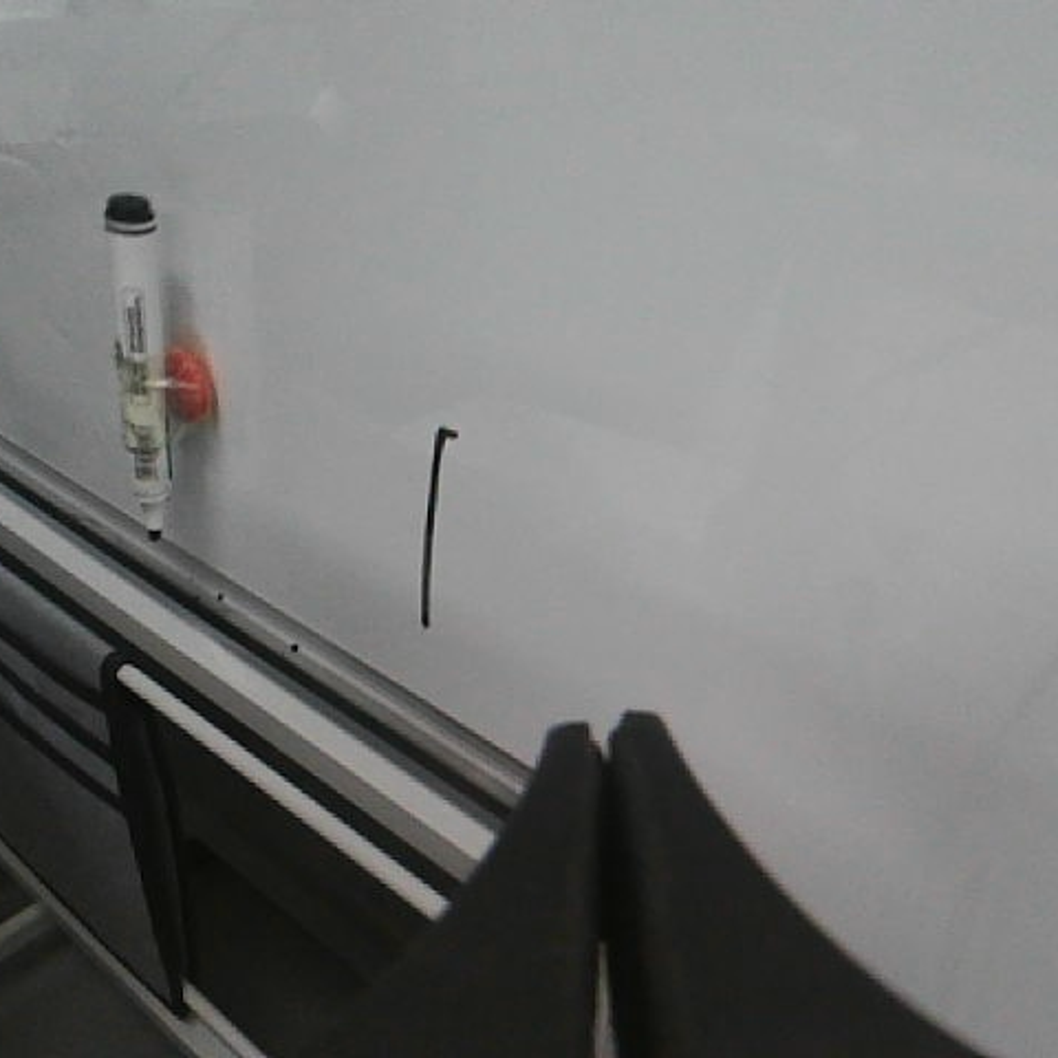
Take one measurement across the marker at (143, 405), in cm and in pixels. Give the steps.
True span ≈ 12.9 cm
Endpoints: (128, 194), (154, 539)
Span in the image = √((154 − 128)² + (539 − 194)²) = 346 px
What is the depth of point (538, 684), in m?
0.343
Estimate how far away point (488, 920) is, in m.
0.075
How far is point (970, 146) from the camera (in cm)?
20.6
